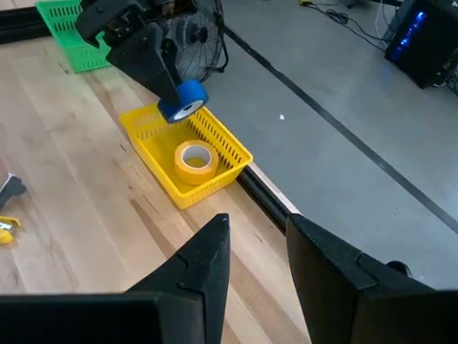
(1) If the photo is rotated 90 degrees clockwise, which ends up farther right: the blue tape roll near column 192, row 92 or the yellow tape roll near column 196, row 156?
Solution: The blue tape roll.
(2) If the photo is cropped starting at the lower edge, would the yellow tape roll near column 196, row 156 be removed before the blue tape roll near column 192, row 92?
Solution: Yes.
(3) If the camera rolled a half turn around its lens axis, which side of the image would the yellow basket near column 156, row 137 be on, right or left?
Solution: Right.
